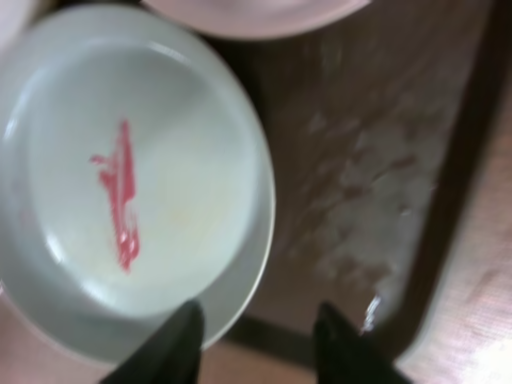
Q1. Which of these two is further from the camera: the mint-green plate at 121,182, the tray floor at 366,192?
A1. mint-green plate

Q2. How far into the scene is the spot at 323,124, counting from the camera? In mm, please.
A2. 169

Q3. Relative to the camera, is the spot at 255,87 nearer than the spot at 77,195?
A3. yes

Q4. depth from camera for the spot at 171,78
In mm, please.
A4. 180

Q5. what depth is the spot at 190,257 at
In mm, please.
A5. 198

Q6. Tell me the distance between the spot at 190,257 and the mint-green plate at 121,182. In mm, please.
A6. 59

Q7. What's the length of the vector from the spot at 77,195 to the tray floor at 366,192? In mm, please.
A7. 169

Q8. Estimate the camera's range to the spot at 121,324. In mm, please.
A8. 210

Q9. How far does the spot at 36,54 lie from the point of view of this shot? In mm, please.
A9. 188

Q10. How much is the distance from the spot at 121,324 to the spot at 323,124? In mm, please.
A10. 167

